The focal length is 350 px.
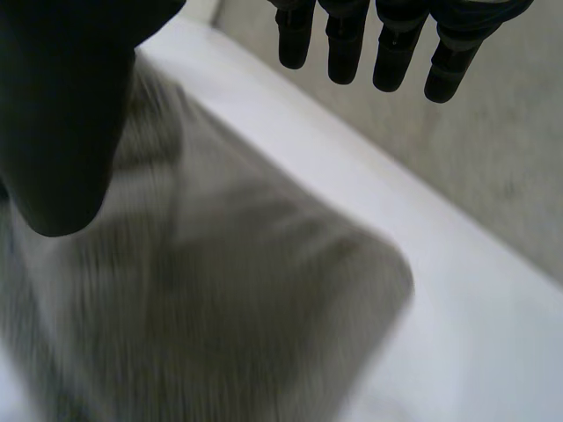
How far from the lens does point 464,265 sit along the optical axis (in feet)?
1.461

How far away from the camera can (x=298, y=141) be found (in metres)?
0.507

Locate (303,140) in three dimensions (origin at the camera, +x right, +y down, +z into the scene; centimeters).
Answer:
(3.7, -10.2, 52.2)

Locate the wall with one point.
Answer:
(493, 158)

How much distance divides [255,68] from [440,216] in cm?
52.7

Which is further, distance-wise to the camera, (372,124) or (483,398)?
(372,124)

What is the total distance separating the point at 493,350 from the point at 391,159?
0.430m

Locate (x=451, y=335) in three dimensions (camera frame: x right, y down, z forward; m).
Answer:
(0.146, 0.107, 0.290)

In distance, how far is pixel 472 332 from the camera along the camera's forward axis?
0.313 meters

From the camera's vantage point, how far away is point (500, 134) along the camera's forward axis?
559mm

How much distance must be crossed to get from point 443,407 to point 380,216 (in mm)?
241

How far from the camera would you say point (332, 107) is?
0.734 m

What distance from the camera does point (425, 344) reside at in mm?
261

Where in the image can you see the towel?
(221, 300)

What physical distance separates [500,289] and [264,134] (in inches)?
14.57

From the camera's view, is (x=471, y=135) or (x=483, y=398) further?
(x=471, y=135)

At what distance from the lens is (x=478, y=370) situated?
0.880 feet

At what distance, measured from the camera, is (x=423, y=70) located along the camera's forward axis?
2.027 feet

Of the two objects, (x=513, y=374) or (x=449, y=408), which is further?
(x=513, y=374)
